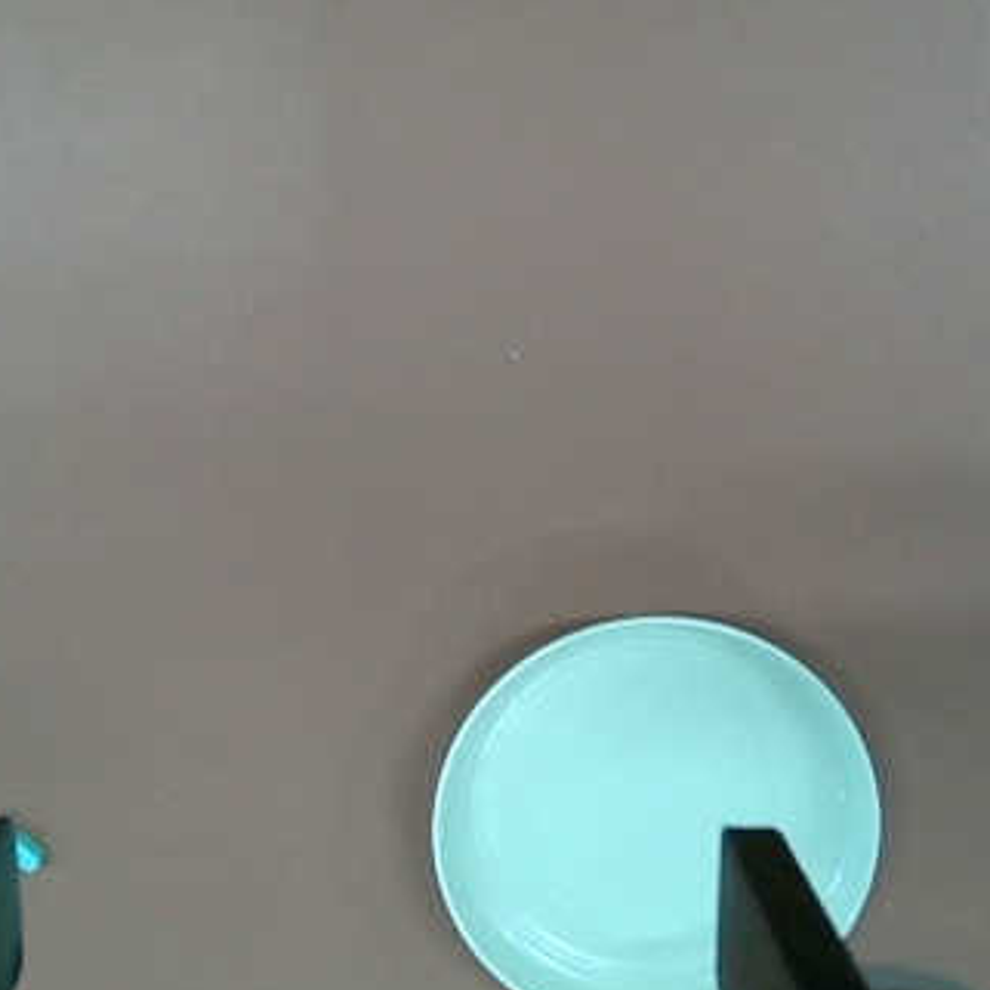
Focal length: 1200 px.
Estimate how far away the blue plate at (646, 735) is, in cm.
54.3
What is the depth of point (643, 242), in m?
0.517
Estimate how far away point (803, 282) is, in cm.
51.8
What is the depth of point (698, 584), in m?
0.538
